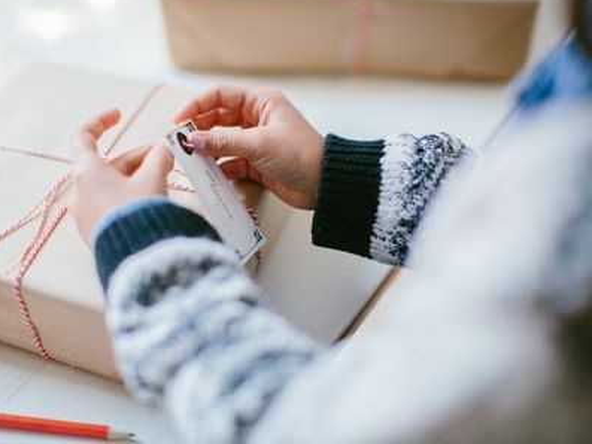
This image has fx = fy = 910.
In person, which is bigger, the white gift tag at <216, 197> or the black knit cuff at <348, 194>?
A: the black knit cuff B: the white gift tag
B
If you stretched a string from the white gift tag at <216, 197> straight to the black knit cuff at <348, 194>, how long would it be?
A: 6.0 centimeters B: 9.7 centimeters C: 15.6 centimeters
B
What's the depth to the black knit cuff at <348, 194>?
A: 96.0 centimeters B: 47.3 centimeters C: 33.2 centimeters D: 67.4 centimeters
D
